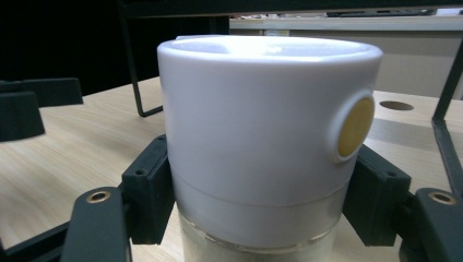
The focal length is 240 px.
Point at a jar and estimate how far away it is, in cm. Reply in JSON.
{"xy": [262, 142], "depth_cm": 5.5}
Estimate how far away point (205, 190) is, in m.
0.067
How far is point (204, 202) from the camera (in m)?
0.069
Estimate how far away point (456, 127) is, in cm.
39.2
